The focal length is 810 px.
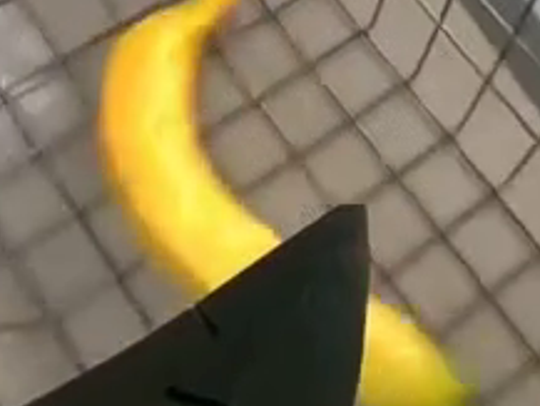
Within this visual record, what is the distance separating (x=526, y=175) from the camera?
0.299 metres

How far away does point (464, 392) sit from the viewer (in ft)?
0.905

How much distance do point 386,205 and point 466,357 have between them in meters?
0.062

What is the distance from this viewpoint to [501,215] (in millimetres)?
296

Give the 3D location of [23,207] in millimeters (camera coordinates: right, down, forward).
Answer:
(-85, 0, 321)

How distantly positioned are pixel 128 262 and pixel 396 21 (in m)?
0.137

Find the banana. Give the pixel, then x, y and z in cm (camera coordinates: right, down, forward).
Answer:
(192,210), at (-2.3, 0.2, 27.2)

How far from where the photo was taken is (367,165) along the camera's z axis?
0.310 metres

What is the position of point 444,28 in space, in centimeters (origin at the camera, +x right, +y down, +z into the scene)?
(6.5, -6.6, 29.9)

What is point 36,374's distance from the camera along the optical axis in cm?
30.1

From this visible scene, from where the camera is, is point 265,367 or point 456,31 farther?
point 456,31

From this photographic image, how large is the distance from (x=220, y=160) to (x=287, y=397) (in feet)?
0.798

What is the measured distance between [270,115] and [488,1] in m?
0.102

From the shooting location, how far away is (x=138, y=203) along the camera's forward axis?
27.8 centimetres

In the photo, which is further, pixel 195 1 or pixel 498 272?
pixel 195 1

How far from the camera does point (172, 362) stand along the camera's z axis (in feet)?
0.232

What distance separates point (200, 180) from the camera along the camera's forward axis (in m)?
0.277

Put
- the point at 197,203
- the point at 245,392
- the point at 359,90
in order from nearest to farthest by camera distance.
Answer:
the point at 245,392, the point at 197,203, the point at 359,90
